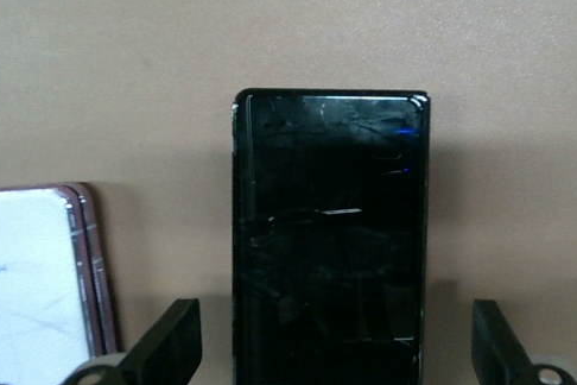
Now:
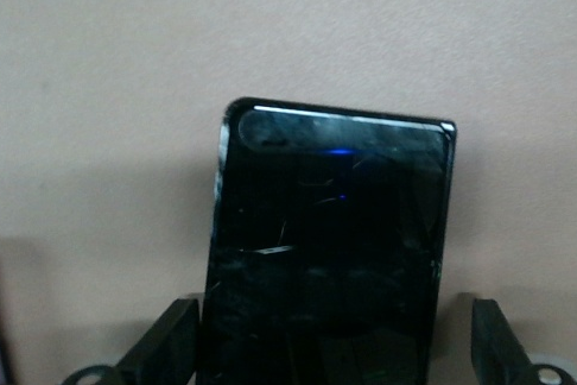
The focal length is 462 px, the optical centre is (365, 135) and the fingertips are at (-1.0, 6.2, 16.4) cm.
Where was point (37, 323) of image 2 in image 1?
[134, 258]
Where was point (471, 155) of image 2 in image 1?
[479, 144]
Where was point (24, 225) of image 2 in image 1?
[126, 174]
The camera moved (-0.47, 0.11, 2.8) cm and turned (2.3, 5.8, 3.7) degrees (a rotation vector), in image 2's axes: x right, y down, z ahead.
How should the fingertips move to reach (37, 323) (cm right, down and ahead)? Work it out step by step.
In image 1: (134, 258)
Lens distortion: small
With the camera's turn undone = (134, 258) rotated by (-2.3, -5.8, -3.7) degrees = (79, 303)
Disparity in x = 79 - 37 = 42 px
Pixels from centre = 79 - 365 = -286 px
Depth = (focal length * move right - pixels from centre * move ahead) / disparity = (462 * (-0.47) - (-286) * 2.8) / 42 = (-217.14 - (-800.8)) / 42 = 583.66 / 42 = 13.9 cm
Right of the camera = (x - centre x) * depth / focal length = (37 - 365) * 13.9 / 462 = -9.9 cm
Down from the camera = (y - centre y) * depth / focal length = (323 - 135) * 13.9 / 462 = 5.7 cm
Offset = (right, down, depth) - fingertips = (-9.9, 5.7, 13.9) - (-1.0, 6.2, 16.4) = (-8.9, -0.5, -2.5) cm
Between the fingers? no
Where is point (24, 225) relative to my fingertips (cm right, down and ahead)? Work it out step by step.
In image 1: (126, 174)
Lens distortion: small
With the camera's turn undone = (126, 174) rotated by (-2.3, -5.8, -3.7) degrees = (66, 214)
Disparity in x = 66 - 24 = 42 px
Pixels from centre = 66 - 365 = -299 px
Depth = (focal length * move right - pixels from centre * move ahead) / disparity = (462 * (-0.47) - (-299) * 2.8) / 42 = (-217.14 - (-837.2)) / 42 = 620.06 / 42 = 14.8 cm
Right of the camera ~ -11.1 cm
Down from the camera ~ 2.9 cm
Offset = (right, down, depth) - fingertips = (-11.1, 2.9, 14.8) - (-1.0, 6.2, 16.4) = (-10.1, -3.3, -1.6) cm
Between the fingers? no
